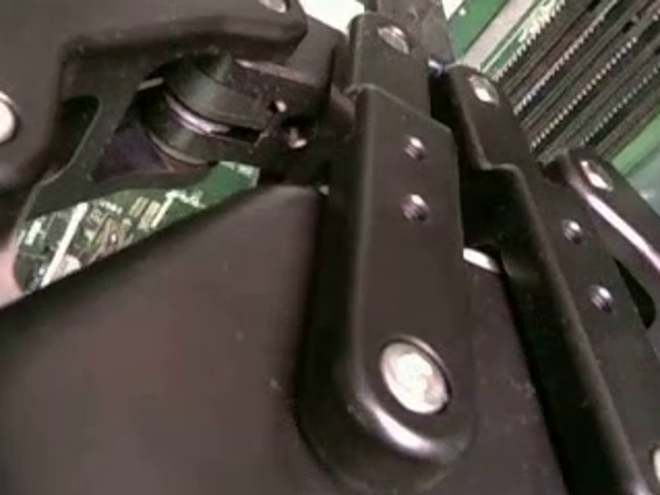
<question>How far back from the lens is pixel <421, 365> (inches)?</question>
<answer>about 2.8 in</answer>
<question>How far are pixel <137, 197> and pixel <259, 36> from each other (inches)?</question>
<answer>about 4.7 in</answer>
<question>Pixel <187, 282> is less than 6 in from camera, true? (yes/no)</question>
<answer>yes</answer>
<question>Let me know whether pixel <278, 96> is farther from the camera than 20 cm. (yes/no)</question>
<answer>no</answer>
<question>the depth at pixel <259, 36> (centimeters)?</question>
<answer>about 11.1 cm</answer>
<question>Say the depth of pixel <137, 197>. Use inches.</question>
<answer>about 8.7 in</answer>
